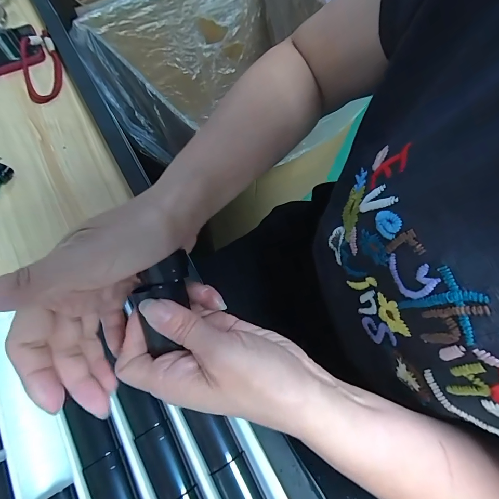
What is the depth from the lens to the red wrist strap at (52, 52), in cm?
45.0
